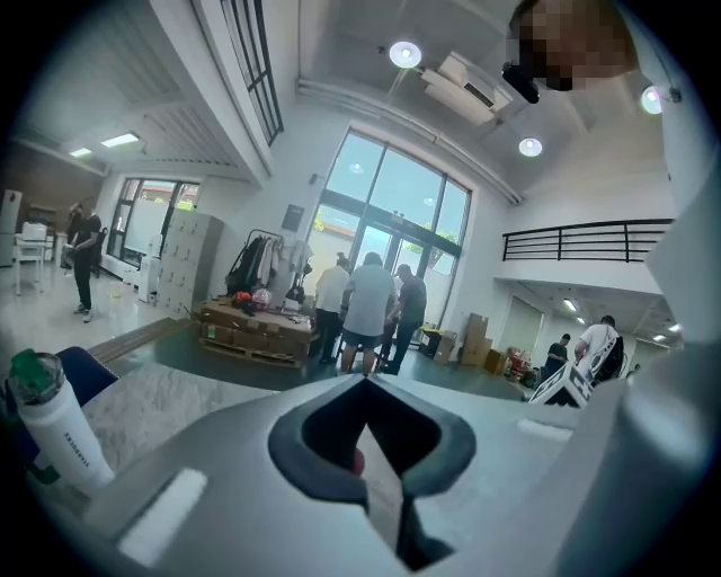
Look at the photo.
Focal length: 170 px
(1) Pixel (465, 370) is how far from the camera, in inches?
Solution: It's roughly 126.2 inches from the lens.
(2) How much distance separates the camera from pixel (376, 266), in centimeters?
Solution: It's roughly 179.4 centimeters from the lens.
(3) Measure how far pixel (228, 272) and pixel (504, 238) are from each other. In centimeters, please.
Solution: ~625.7 centimeters
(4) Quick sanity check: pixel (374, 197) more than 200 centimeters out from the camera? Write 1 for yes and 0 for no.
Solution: 1
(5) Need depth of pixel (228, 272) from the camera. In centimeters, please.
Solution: Close to 249.0 centimeters.
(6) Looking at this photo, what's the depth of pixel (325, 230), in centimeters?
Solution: Depth: 307.2 centimeters.
